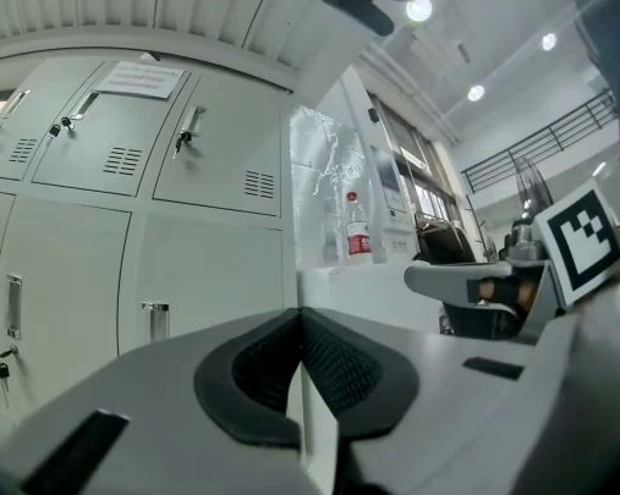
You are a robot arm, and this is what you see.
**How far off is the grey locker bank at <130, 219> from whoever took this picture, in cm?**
Around 23.3 cm.

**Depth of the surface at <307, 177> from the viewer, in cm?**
That's 56.5 cm.

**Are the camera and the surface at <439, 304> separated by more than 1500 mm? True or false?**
False.

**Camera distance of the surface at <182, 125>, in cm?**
30.1 cm.

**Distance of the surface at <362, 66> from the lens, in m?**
2.482 m or so.

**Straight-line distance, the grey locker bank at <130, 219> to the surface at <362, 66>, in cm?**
It comes to 428.6 cm.

